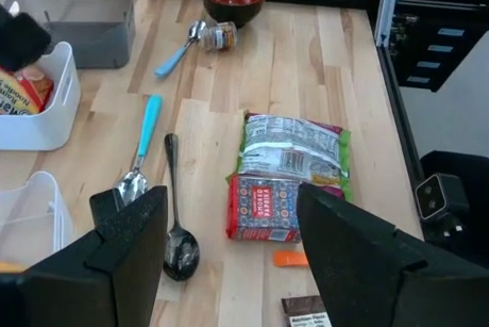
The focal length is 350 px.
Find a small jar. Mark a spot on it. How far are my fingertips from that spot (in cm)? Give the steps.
Where the fingertips would meet: pixel (233, 198), depth ≈ 11.0 cm
Small jar: pixel (216, 35), depth ≈ 57.1 cm
Ahead = object depth − fingertip depth = 57.1 − 11.0 = 46.1 cm
Right of the fingertips ≈ 1.4 cm
Down from the fingertips ≈ -18.9 cm
Straight-line distance = √(ahead² + right² + down²) = √(46.1² + 1.4² + (-18.9)²) = 49.8 cm
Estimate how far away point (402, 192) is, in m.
0.439
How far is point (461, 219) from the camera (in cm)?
37.2
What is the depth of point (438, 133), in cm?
155.3
